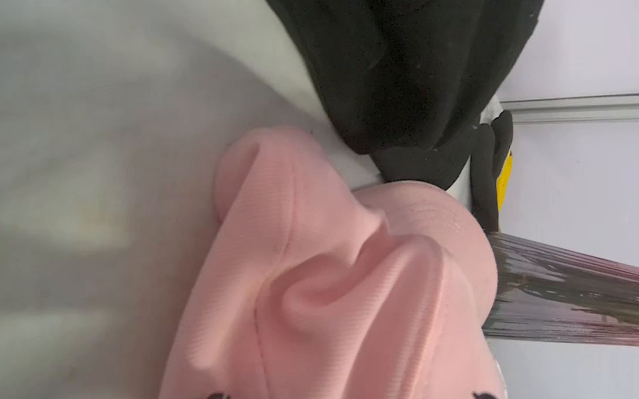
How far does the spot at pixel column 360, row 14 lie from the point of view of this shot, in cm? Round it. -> 13
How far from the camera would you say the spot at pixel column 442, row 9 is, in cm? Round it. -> 11
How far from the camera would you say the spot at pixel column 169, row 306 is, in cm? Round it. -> 12
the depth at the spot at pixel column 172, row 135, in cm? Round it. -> 11
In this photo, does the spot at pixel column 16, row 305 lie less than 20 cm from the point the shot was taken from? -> Yes
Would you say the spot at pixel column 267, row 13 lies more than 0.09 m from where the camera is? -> Yes
